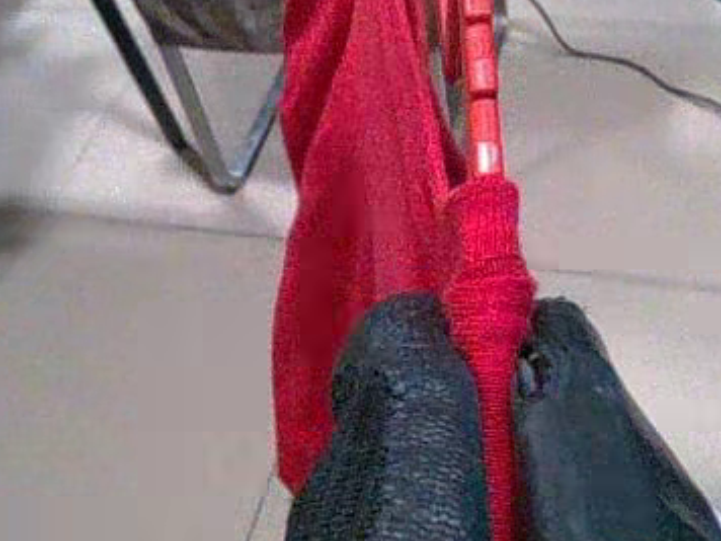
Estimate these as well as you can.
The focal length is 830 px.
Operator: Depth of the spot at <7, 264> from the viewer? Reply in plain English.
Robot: I'd estimate 1316 mm.
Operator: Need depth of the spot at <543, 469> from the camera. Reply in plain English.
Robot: Around 64 mm.
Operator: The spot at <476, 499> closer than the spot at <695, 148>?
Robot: Yes.
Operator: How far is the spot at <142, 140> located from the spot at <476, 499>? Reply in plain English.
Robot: They're about 1455 mm apart.
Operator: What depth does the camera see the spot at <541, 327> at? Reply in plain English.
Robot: It's about 81 mm away.
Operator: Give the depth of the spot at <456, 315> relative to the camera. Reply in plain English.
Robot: Around 76 mm.
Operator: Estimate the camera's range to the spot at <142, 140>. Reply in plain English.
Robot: The spot at <142, 140> sits about 1444 mm away.
